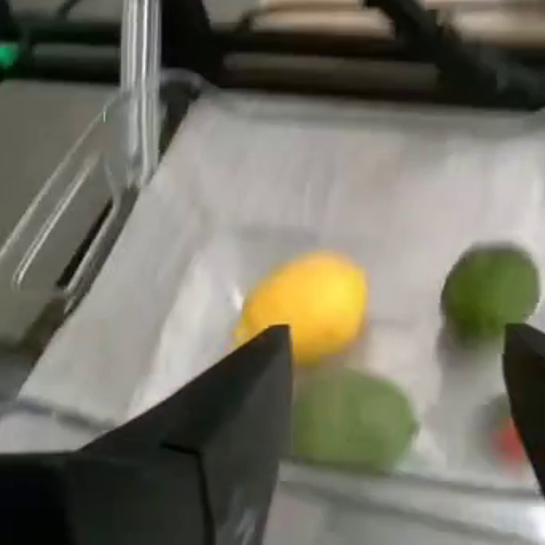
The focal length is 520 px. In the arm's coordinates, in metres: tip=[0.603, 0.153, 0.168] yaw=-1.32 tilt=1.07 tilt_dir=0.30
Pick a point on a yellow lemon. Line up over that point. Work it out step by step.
Yellow lemon: pixel (305, 306)
Where the gripper would land: (404, 529)
Error right in the picture ≈ -0.040 m
Error up in the picture ≈ 0.083 m
Picture right, in the arm's axes = (cos(yaw), sin(yaw)) = (cos(-1.32), sin(-1.32)) = (0.248, -0.969)
Picture up, in the arm's axes = (-sin(yaw), cos(yaw)) = (0.969, 0.248)
Move = error right * picture right + error up * picture up = -0.040 * (0.248, -0.969) + 0.083 * (0.969, 0.248) = (0.071, 0.059) m
Target = tip + move = (0.603, 0.153) + (0.071, 0.059) = (0.674, 0.212) m
Length of the move = sqrt(0.071^2 + 0.059^2) = 0.092 m
Lined up before moving (within 0.02 m)? 0.092 >= 0.02, so no
